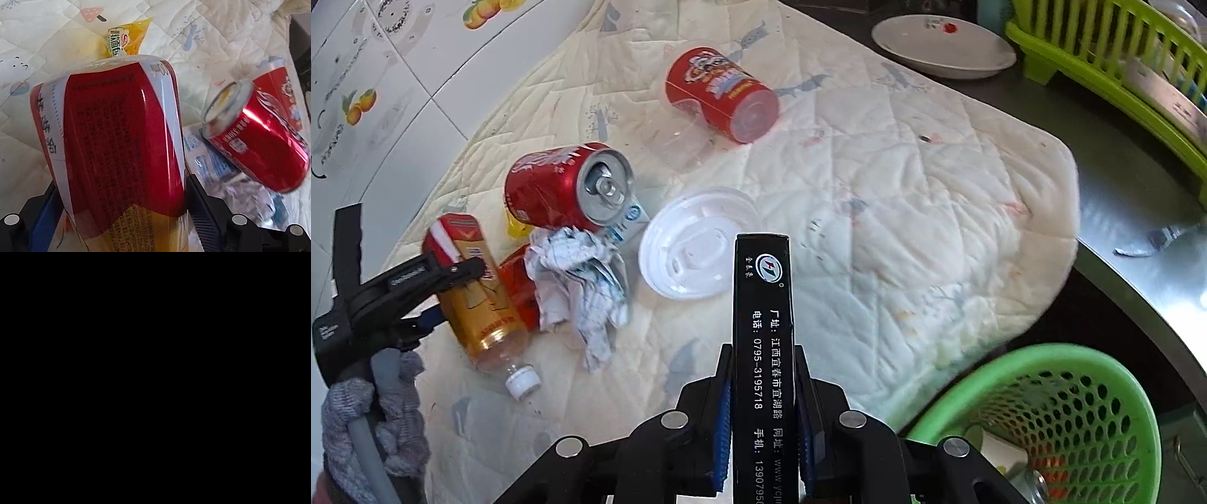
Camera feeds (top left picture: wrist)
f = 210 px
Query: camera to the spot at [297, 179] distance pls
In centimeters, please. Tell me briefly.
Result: 15.9 centimetres from the camera.
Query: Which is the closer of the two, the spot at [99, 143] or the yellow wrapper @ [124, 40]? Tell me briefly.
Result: The nearer one is the spot at [99, 143].
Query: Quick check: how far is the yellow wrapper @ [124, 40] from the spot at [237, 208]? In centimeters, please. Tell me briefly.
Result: Looks like 18.5 centimetres.
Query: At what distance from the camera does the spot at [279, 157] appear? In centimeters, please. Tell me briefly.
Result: Approximately 15.5 centimetres.
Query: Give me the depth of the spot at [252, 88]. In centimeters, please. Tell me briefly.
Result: It's roughly 15.3 centimetres from the lens.
